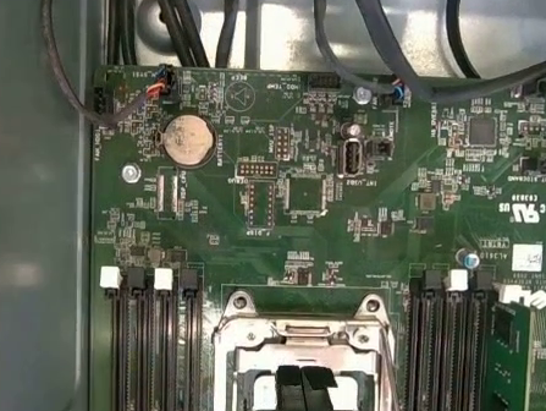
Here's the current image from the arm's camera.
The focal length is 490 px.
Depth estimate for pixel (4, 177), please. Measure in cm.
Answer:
Approximately 13.7 cm.
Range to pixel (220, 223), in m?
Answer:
Approximately 0.205 m.
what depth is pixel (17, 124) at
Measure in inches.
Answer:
Approximately 5.6 in.
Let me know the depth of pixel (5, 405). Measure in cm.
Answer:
Approximately 14.3 cm.
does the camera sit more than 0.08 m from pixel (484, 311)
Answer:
Yes.
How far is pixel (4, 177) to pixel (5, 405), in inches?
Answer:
Approximately 2.7 in.
